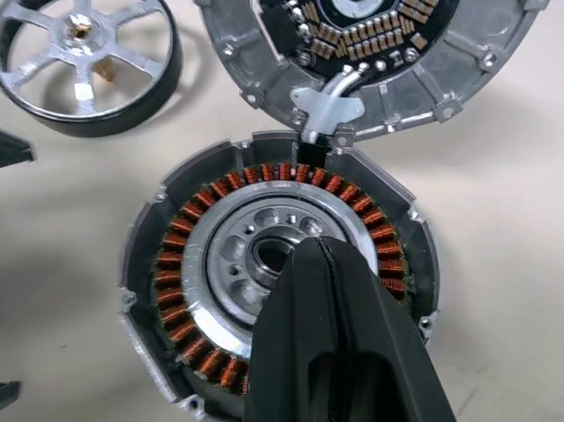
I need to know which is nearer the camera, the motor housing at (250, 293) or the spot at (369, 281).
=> spot at (369, 281)
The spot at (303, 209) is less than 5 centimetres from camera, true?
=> nope
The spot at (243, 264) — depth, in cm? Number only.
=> 11
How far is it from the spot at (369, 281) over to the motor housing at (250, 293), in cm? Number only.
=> 4
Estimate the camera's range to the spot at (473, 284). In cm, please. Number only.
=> 13
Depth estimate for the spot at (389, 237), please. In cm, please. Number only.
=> 11
